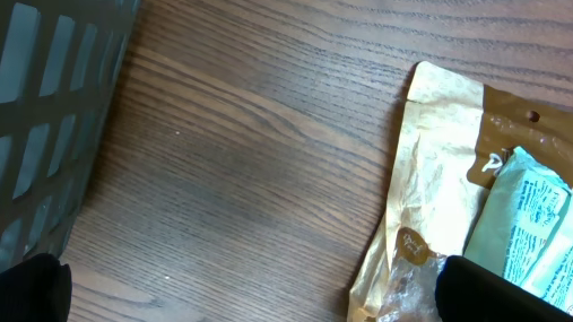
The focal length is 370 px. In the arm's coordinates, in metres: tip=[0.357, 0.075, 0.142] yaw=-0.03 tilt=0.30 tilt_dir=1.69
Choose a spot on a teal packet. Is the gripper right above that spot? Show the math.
Teal packet: at (531, 243)
Spot straight below the gripper: (249, 160)
Error right in the picture ≈ 0.152 m
Error up in the picture ≈ -0.031 m
Picture right, in the arm's axes = (cos(yaw), sin(yaw)) = (cos(-0.03), sin(-0.03)) = (1.000, -0.030)
Picture up, in the arm's axes = (-sin(yaw), cos(yaw)) = (0.030, 1.000)
Move = error right × picture right + error up × picture up = 0.152 × (1.000, -0.030) + (-0.031) × (0.030, 1.000) = (0.151, -0.036) m
Goal = tip + move = (0.357, 0.075) + (0.151, -0.036) = (0.508, 0.039) m
Distance to move = √(0.151² + (-0.036)²) = 0.155 m
Lined up (within 0.02 m)? 0.155 ≥ 0.02, so no
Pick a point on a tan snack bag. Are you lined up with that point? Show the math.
Tan snack bag: at (469, 121)
Spot straight below the gripper: (249, 160)
Error right in the picture ≈ 0.130 m
Error up in the picture ≈ 0.030 m
Picture right, in the arm's axes = (cos(yaw), sin(yaw)) = (cos(-0.03), sin(-0.03)) = (1.000, -0.030)
Picture up, in the arm's axes = (-sin(yaw), cos(yaw)) = (0.030, 1.000)
Move = error right × picture right + error up × picture up = 0.130 × (1.000, -0.030) + 0.030 × (0.030, 1.000) = (0.131, 0.026) m
Goal = tip + move = (0.357, 0.075) + (0.131, 0.026) = (0.488, 0.101) m
Distance to move = √(0.131² + 0.026²) = 0.134 m
Lined up (within 0.02 m)? 0.134 ≥ 0.02, so no
